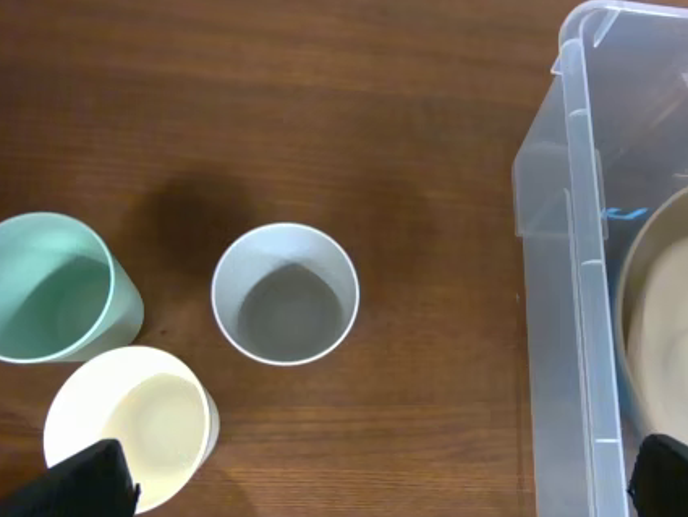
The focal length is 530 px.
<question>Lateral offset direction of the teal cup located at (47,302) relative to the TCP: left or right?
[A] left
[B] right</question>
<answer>A</answer>
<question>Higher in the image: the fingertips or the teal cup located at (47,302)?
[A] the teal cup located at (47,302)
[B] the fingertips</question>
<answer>A</answer>
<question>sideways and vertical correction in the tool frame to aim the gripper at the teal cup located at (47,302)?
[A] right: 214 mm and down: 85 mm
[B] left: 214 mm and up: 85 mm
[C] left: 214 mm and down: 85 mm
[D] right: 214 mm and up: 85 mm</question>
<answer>C</answer>
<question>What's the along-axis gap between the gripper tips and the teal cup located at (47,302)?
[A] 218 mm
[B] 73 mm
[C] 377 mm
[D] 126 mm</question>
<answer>A</answer>
